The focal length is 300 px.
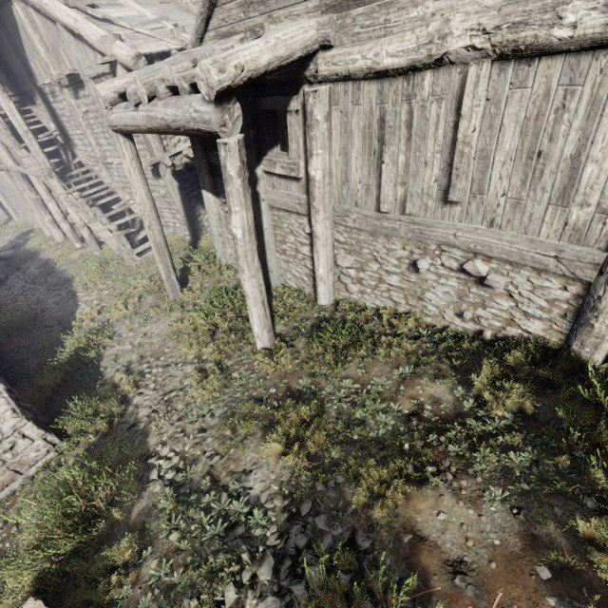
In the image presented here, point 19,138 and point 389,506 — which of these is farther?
point 19,138

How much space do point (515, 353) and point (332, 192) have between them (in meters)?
4.40

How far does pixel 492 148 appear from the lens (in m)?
4.02

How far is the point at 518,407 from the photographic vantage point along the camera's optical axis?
4027 mm

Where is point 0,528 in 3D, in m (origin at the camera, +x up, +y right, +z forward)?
(-3.86, -5.22, 5.23)

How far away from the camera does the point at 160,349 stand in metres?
8.48

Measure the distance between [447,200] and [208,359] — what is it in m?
6.09

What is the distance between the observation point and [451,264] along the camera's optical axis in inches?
206

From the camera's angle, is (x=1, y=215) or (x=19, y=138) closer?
(x=19, y=138)

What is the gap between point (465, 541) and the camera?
3.05 meters

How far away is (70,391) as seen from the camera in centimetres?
808

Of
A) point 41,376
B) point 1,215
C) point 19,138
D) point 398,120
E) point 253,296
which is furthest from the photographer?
point 1,215

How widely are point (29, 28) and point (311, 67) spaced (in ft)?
42.9

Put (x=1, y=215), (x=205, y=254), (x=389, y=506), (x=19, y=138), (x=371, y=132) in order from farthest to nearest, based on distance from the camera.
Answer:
(x=1, y=215) > (x=19, y=138) > (x=205, y=254) > (x=371, y=132) > (x=389, y=506)

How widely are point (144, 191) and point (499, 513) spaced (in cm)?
944

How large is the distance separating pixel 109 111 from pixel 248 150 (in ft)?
10.4

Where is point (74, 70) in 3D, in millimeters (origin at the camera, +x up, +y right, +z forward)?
(8223, -8089, 10719)

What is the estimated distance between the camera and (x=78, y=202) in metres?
12.5

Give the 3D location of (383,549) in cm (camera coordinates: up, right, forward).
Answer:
(-262, 85, 324)

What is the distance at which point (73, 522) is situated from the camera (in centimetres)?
451

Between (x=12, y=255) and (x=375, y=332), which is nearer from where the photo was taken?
(x=375, y=332)

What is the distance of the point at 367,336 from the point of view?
19.8ft

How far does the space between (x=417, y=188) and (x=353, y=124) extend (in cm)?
161
